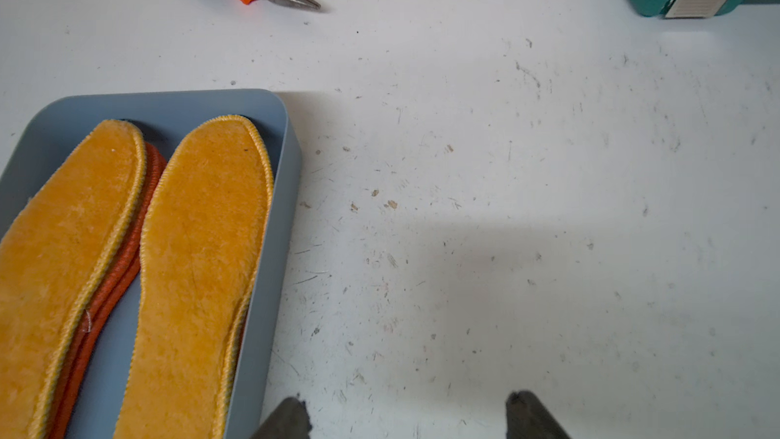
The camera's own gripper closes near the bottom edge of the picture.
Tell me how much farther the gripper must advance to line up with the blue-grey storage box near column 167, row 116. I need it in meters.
0.182

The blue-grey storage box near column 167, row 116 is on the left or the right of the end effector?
left

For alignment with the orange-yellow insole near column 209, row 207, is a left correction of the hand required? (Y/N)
Y

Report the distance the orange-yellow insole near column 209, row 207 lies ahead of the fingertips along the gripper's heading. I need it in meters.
0.120

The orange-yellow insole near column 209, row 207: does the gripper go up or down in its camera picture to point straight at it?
up

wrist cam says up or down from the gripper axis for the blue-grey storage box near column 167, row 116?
up

